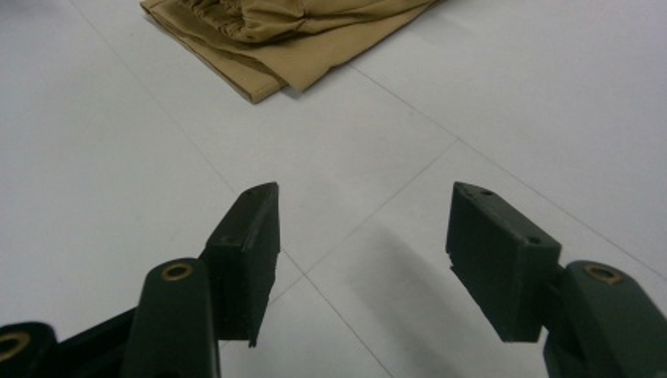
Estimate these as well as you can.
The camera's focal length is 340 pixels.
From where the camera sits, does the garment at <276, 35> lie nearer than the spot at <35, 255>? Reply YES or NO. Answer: NO
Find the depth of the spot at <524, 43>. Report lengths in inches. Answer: The estimated depth of the spot at <524, 43> from the camera is 7.3 in.
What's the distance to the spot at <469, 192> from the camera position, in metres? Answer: Measured from the camera, the spot at <469, 192> is 0.090 m away.
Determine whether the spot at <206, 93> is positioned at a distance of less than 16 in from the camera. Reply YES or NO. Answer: YES
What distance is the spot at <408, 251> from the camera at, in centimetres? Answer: In this image, the depth of the spot at <408, 251> is roughly 13.6 cm.
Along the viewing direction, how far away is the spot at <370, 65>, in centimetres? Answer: From the lens, the spot at <370, 65> is about 18.7 cm away.
